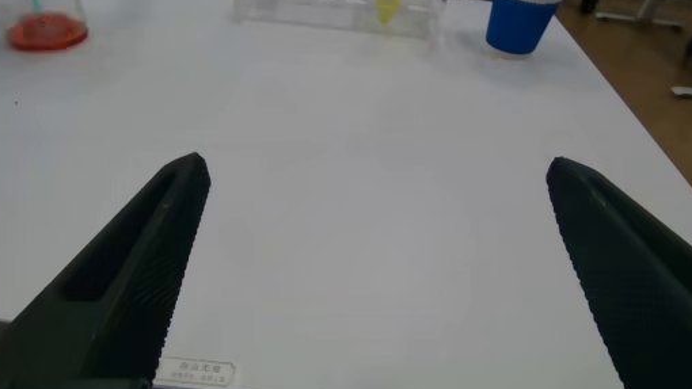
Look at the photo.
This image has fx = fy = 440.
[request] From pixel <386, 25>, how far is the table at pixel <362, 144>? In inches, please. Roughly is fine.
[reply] about 9 inches
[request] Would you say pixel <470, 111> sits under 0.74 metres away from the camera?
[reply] yep
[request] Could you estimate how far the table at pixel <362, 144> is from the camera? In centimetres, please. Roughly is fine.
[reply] about 36 centimetres
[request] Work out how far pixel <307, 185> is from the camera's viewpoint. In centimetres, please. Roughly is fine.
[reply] about 32 centimetres
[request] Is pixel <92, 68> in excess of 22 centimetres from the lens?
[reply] yep
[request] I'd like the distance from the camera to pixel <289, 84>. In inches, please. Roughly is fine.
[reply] about 17 inches
